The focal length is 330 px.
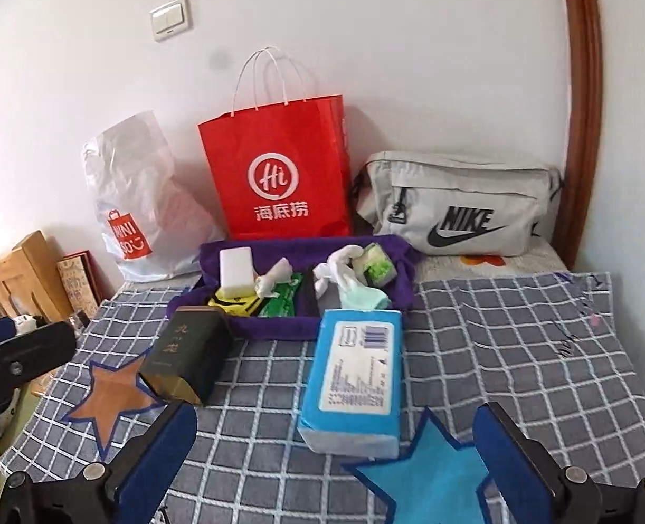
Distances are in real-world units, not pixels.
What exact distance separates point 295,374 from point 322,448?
0.113 m

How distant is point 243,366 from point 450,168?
43.6 cm

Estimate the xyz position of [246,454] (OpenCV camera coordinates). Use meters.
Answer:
(-0.082, 0.196, 0.289)

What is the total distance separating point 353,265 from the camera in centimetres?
50.5

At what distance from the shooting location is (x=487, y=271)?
19.44 inches

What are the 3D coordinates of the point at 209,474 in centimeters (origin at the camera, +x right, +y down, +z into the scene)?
(-12.0, 21.3, 26.8)

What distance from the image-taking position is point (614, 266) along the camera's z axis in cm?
44.0

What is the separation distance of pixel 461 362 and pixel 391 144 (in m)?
0.429

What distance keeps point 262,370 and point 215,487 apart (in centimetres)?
16.0

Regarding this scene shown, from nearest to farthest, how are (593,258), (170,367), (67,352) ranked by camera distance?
(67,352)
(170,367)
(593,258)

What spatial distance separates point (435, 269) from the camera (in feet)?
1.684

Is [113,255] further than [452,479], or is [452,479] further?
[113,255]

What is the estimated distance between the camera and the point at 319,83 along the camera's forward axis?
0.547 metres

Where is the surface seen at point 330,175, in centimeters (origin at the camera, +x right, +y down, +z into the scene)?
(1.2, -14.2, 52.0)

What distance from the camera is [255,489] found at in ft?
0.827

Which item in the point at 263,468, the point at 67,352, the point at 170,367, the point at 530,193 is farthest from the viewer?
the point at 530,193

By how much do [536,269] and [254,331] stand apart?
1.572ft

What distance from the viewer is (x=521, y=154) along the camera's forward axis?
56.2 cm

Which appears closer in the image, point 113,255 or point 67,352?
point 67,352

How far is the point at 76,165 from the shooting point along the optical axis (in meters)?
0.658

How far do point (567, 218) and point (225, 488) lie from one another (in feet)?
2.605

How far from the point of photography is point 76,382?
0.389 metres
